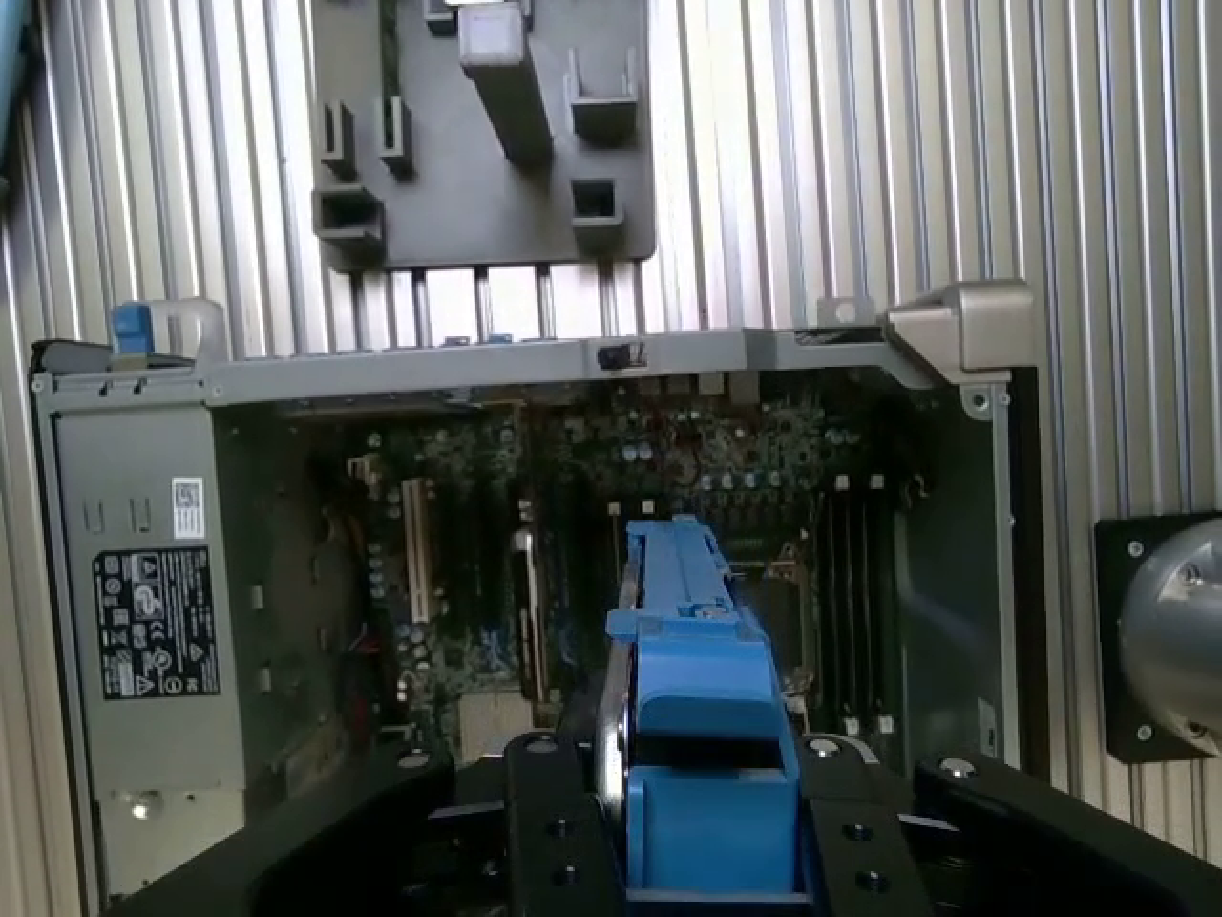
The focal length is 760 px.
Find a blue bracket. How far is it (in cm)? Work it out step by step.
Position in the image: (715, 768)
Opposite edges: (634, 713), (782, 700)
Size in the image = sqrt((782 - 634)**2 + (713 - 700)**2) = 149 px
Physical size ~ 2.1 cm
Depth = focal length * physical size / size in the image = 760 * 2.1 / 149 = 10.7 cm
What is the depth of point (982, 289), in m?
0.310
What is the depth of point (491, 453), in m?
0.463
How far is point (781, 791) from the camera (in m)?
0.101
